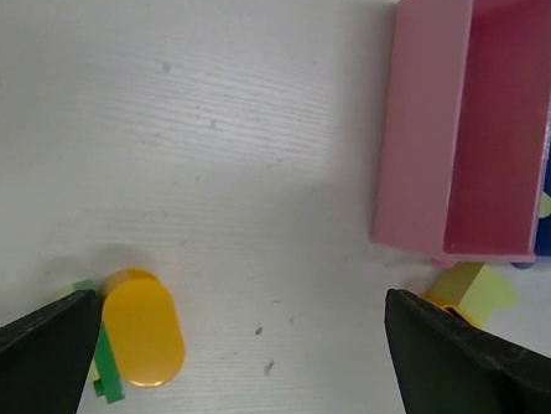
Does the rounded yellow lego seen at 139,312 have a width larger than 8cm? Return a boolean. False
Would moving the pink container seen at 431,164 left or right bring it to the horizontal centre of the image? Left
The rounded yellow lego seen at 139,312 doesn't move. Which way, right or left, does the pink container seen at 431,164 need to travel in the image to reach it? Left
